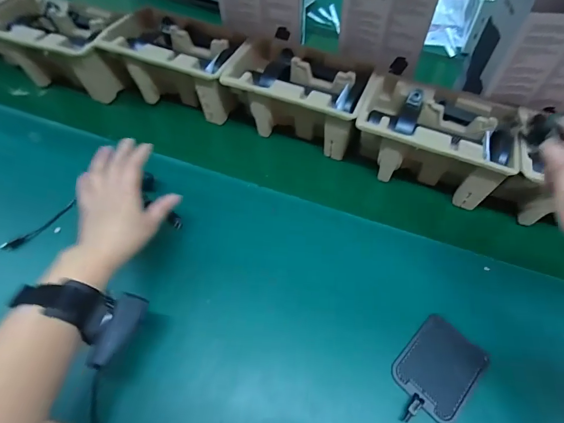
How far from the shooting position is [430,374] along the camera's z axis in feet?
1.167

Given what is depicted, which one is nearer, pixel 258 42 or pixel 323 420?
pixel 323 420

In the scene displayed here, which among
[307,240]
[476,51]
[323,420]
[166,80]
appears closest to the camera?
[323,420]

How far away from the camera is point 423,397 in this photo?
33.7 cm

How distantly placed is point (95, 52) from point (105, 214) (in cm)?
35.0

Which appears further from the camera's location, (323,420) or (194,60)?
(194,60)

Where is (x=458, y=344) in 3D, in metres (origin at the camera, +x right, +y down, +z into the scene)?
(0.211, 0.158, 0.368)

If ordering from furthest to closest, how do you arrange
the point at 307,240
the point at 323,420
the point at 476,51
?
the point at 476,51
the point at 307,240
the point at 323,420

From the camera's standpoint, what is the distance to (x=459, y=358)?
1.187 ft

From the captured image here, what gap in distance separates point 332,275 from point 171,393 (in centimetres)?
22.6

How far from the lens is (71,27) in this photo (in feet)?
2.071

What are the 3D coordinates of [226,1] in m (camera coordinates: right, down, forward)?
(-0.099, -0.384, 0.609)

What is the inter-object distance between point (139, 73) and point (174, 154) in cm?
15.4

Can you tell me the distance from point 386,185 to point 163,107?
444 millimetres

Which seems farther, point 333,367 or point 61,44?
point 61,44

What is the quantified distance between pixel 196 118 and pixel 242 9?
0.220m

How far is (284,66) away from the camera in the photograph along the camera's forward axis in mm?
547

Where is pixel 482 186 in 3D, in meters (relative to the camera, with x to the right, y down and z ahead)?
(0.289, -0.036, 0.443)

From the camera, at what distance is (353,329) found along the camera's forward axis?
397mm

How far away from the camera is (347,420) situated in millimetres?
338

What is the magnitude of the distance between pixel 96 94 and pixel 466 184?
2.109ft

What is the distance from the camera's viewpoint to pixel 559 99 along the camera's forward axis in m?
0.474

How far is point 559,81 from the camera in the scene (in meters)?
0.445
